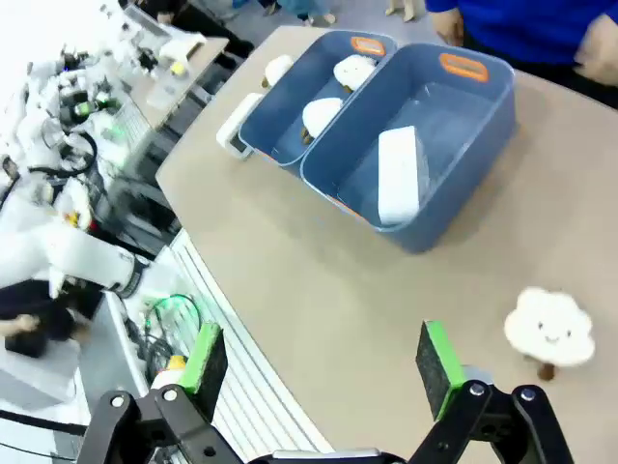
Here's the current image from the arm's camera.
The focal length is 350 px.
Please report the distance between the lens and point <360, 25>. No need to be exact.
219 centimeters or so.
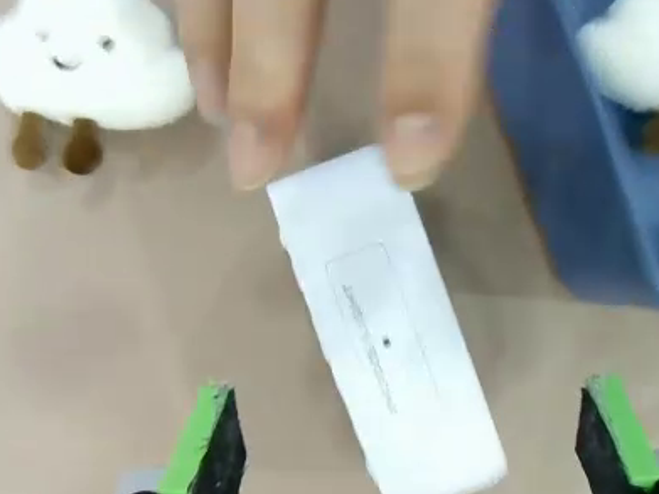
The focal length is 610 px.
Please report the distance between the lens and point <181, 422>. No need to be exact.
27 centimeters or so.
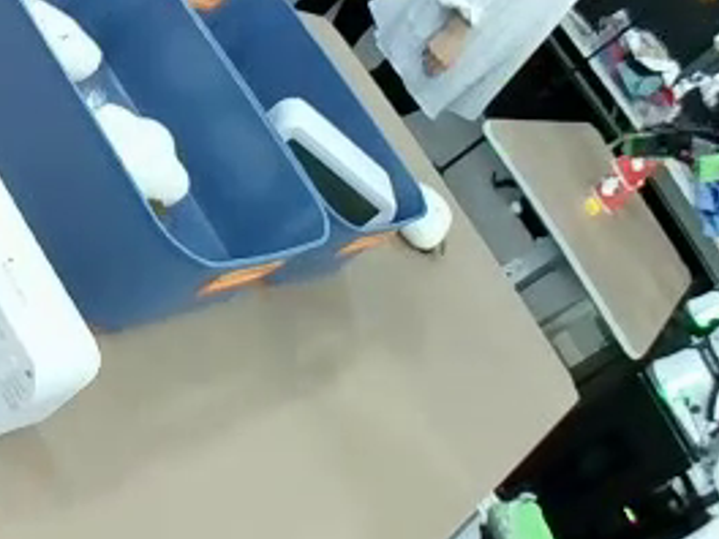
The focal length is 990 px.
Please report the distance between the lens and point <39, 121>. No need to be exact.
56 centimeters or so.
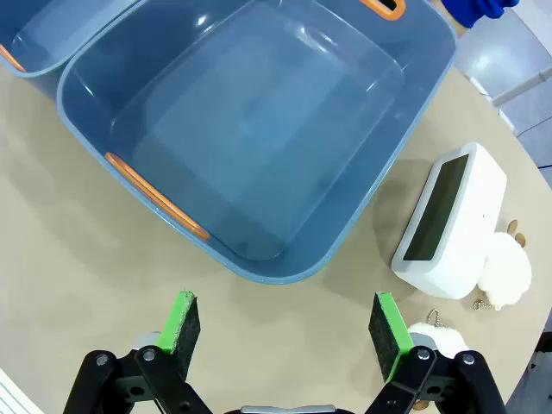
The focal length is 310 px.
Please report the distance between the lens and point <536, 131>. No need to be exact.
130 centimeters or so.
